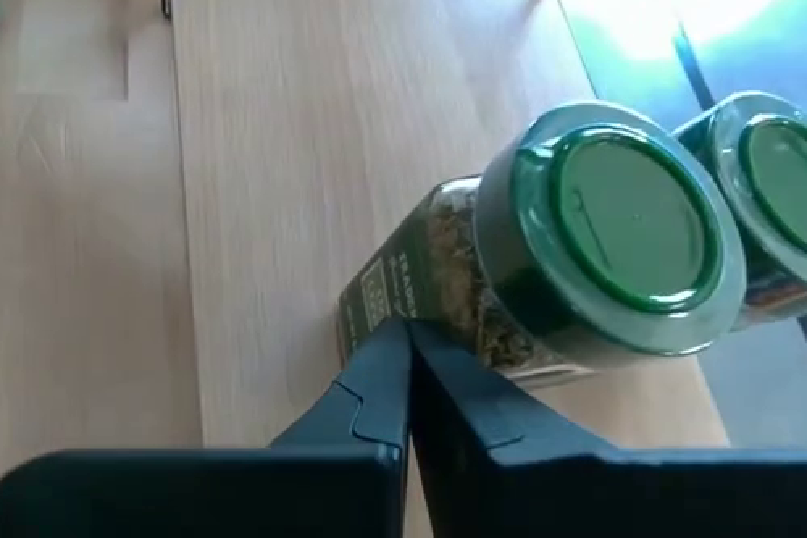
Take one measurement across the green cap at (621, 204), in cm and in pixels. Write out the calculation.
Actual size ≈ 3.7 cm
Endpoints: (562, 138), (703, 297)
Size in pixels = √((703 − 562)² + (297 − 138)²) = 213 px
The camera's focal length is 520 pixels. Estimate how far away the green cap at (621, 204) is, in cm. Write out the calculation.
Depth = focal length × actual size ÷ size in pixels = 520 × 3.7 ÷ 213 = 9.0 cm
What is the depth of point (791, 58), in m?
1.923
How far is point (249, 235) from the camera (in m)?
0.177
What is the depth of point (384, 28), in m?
0.230
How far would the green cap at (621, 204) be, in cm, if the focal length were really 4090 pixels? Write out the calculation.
Depth = focal length × actual size ÷ size in pixels = 4090 × 3.7 ÷ 213 = 71.0 cm
